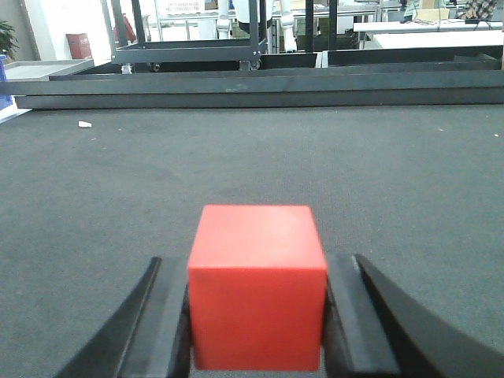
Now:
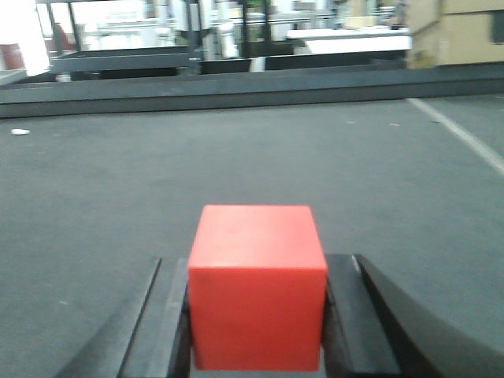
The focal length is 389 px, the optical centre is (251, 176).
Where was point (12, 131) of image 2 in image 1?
[76, 123]
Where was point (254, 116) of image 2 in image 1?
[326, 117]
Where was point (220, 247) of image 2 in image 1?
moved
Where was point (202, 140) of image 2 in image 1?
[271, 143]
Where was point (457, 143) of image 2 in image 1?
out of view
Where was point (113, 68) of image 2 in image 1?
[174, 60]
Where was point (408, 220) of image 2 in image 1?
out of view
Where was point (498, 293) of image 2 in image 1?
out of view
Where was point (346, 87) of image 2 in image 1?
[433, 88]
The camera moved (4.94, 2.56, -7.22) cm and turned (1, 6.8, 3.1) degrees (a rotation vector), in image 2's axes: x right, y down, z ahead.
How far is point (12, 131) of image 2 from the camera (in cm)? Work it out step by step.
Same point in image 1: (76, 123)
Lens distortion: small
With the camera's turn undone = (76, 123) rotated by (-1, -6.8, -3.1) degrees = (15, 138)
Parallax in y = 138 − 131 = 7 px, too small to triangulate
Estimated depth ≈ 98.0 cm
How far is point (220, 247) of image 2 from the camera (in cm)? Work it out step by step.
Same point in image 1: it moved, so can't triangulate
Estimated depth ≈ 9.8 cm
